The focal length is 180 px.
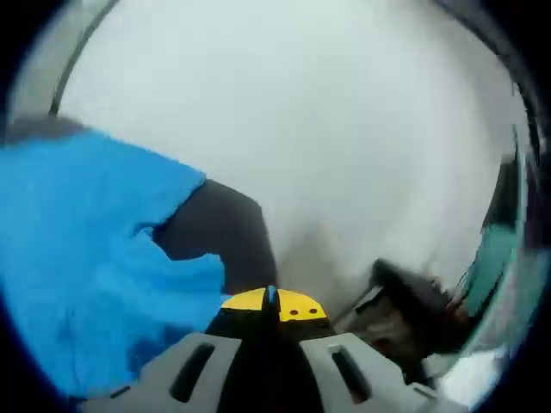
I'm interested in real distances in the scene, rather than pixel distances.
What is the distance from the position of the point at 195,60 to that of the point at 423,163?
108.0 centimetres

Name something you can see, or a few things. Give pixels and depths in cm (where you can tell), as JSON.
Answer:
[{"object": "blue cloth", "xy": [77, 249]}, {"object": "table", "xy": [344, 155], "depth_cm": 62.1}]

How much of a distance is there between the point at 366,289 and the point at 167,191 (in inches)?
42.80

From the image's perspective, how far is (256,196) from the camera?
63.2 centimetres

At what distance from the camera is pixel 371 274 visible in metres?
0.856

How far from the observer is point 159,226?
0.226 m

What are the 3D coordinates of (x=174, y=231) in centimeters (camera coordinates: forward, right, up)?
(23.9, -14.7, -3.7)

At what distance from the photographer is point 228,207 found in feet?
1.426

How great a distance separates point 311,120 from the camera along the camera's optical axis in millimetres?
565

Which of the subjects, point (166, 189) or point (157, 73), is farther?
point (157, 73)

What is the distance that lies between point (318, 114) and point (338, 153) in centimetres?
16.2

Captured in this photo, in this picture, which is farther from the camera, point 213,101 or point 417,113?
point 417,113

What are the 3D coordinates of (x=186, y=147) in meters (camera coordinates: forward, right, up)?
(0.539, -0.292, 0.194)

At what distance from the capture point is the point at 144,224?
20.5 centimetres

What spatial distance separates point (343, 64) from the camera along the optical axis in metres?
0.497

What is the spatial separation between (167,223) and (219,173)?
0.367 m

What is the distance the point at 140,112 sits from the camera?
0.461 meters

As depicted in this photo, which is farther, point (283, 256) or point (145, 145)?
point (283, 256)
